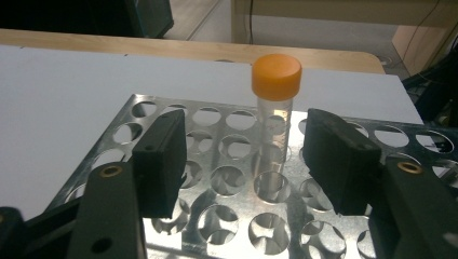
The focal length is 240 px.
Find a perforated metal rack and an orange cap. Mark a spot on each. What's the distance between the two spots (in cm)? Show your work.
Perforated metal rack: at (253, 213), depth ≈ 11.1 cm
Orange cap: at (277, 68), depth ≈ 9.5 cm
Difference in the image plane ≈ 6.5 cm
Depth difference = 11.1 - 9.5 = 1.6 cm
Distance = sqrt(difference in the image plane^2 + depth difference^2) = sqrt(6.5^2 + 1.6^2) = 6.7 cm
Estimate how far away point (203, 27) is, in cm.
209.4
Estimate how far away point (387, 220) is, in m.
0.066
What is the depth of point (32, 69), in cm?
35.3
